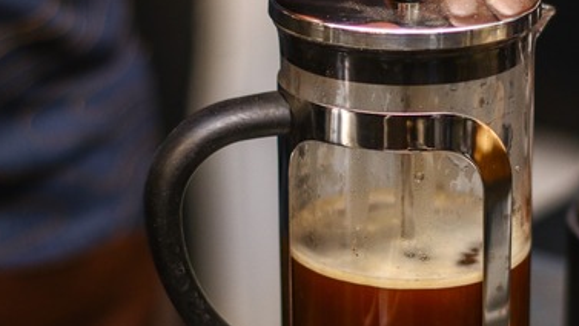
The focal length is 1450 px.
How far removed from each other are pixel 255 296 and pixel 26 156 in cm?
112

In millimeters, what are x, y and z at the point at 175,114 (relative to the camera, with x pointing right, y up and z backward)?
(-164, 70, -2129)

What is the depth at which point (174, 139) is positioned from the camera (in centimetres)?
73

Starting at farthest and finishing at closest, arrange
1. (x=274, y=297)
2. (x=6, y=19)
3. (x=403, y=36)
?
(x=274, y=297)
(x=6, y=19)
(x=403, y=36)

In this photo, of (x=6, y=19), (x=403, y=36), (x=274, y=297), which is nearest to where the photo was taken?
(x=403, y=36)

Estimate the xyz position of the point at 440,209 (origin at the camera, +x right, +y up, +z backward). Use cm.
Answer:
(8, -2, -74)

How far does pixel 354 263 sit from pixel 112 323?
0.92 m

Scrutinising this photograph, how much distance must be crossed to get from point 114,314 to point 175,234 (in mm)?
893

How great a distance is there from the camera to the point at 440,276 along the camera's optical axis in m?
0.73

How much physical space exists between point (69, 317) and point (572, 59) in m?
1.55

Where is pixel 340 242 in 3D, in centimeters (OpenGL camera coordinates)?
(3, -4, -75)

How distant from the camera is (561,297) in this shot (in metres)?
1.23

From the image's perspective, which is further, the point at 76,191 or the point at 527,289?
the point at 76,191

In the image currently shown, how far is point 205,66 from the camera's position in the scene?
232 centimetres

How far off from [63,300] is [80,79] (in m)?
0.23

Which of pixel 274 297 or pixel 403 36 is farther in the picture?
pixel 274 297

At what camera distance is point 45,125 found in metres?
1.49

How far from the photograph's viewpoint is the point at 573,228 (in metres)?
0.91

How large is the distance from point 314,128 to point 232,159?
1.79 meters

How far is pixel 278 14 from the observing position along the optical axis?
741mm

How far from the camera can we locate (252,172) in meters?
2.56

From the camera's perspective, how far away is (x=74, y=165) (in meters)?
1.52

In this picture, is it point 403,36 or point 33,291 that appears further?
point 33,291
